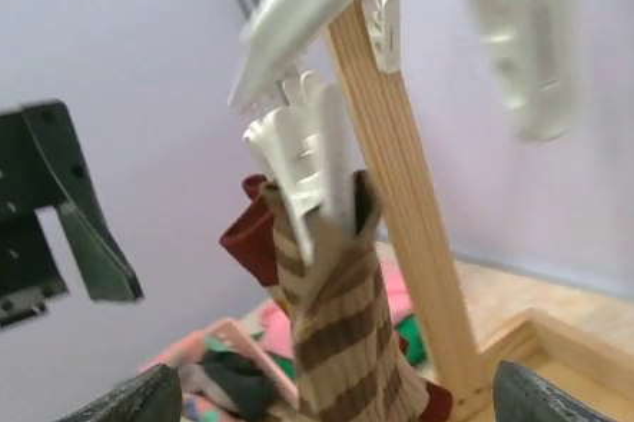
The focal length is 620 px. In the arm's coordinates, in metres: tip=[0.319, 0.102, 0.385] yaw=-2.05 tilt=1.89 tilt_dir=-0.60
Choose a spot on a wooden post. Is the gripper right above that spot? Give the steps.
Wooden post: pixel (398, 186)
Going straight down, the gripper lands: below the picture
Error right in the picture: about 0.008 m
Error up in the picture: about 0.358 m
Picture right, in the arm's axes = (cos(yaw), sin(yaw)) = (cos(-2.05), sin(-2.05)) = (-0.461, -0.887)
Picture up, in the arm's axes = (-sin(yaw), cos(yaw)) = (0.887, -0.461)
Move = error right * picture right + error up * picture up = 0.008 * (-0.461, -0.887) + 0.358 * (0.887, -0.461) = (0.314, -0.172) m
New position = tip + move = (0.319, 0.102) + (0.314, -0.172) = (0.633, -0.070) m
Distance to move = sqrt(0.314^2 + (-0.172)^2) = 0.358 m
Lined up (within 0.02 m)? 0.358 >= 0.02, so no
